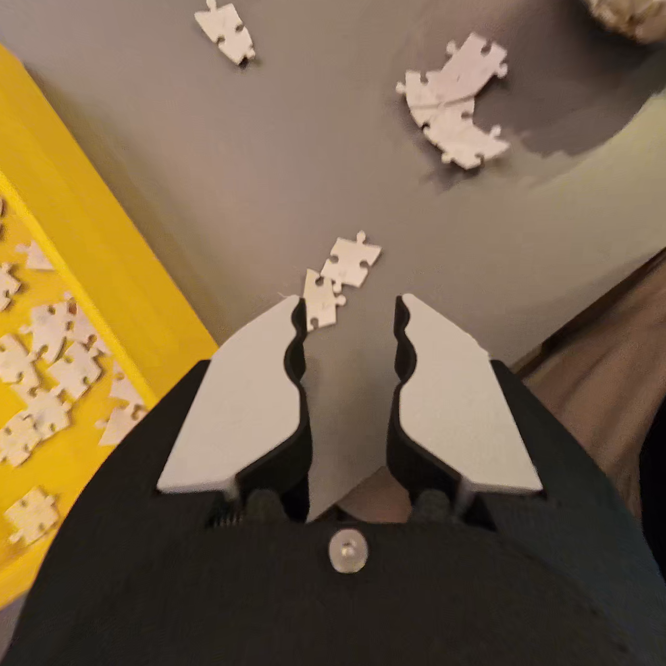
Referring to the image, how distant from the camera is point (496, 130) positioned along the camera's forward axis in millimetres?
186

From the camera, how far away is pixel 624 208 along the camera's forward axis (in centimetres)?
18.7

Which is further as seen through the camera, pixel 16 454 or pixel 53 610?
pixel 16 454

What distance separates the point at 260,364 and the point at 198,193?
0.169m

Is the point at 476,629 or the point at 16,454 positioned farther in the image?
the point at 16,454

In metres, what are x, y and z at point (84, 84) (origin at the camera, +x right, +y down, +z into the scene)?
(-0.160, -0.162, 0.216)

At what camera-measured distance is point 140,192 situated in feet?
0.707

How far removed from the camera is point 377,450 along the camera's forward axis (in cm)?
20.8

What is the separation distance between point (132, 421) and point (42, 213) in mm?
138

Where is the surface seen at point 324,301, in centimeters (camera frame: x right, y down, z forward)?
(-0.5, -2.1, 20.5)

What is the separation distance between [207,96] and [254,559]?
254mm

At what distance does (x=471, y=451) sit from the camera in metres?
0.067

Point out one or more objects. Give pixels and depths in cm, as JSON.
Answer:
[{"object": "yellow box", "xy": [89, 231], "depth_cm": 15.1}]

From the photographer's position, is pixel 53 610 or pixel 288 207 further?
pixel 288 207

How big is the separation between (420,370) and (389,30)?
9.00 inches

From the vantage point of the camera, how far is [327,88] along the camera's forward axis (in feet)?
0.662

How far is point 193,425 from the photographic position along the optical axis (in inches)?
2.97

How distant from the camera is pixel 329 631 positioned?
0.140 ft
